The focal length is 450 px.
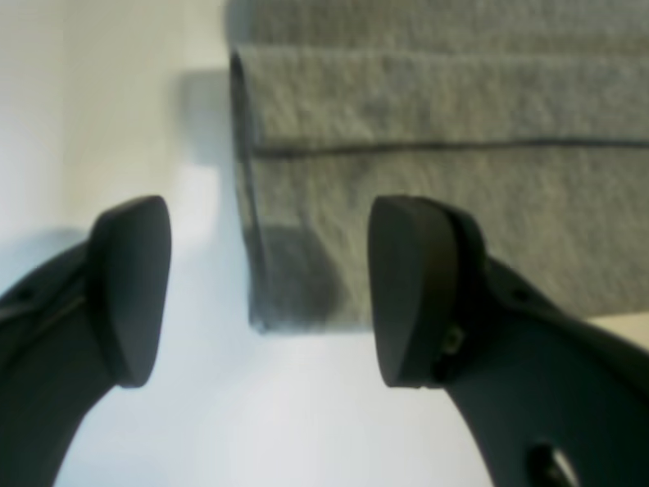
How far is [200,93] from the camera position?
0.143m

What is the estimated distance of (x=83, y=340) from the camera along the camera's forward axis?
76mm

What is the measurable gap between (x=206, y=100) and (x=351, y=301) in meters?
0.080

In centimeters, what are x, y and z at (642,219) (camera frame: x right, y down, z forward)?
(11.7, -0.9, 17.6)

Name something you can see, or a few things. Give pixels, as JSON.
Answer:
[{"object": "folded band", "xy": [487, 159]}]

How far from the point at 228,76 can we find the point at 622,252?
154 mm

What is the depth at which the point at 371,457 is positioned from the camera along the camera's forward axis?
141 mm

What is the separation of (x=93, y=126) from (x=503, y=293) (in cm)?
12.5

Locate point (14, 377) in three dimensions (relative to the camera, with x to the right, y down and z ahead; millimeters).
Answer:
(-47, 20, 62)

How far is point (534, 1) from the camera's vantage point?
175 millimetres

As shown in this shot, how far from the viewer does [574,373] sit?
65mm

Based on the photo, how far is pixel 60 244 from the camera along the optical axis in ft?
0.418

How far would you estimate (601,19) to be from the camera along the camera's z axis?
0.181 meters

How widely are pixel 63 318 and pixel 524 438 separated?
77mm

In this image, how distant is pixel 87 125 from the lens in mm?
134

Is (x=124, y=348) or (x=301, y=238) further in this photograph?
(x=301, y=238)

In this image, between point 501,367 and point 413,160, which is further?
point 413,160
